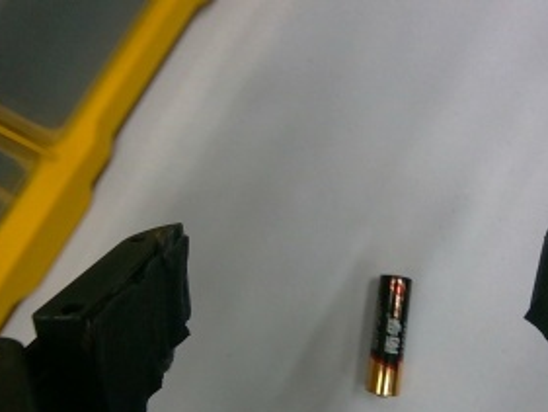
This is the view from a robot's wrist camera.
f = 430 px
Operator: Along whichever side is longest, how long is the battery?
(a) 0.049 metres (b) 0.034 metres
Robot: (a) 0.049 metres
Operator: Width of the battery greater than 0.03 metres?
(a) No (b) Yes
Robot: (a) No
Operator: How far into the scene is the battery, counting from the camera?
(a) 0.094 metres (b) 0.177 metres
Robot: (b) 0.177 metres
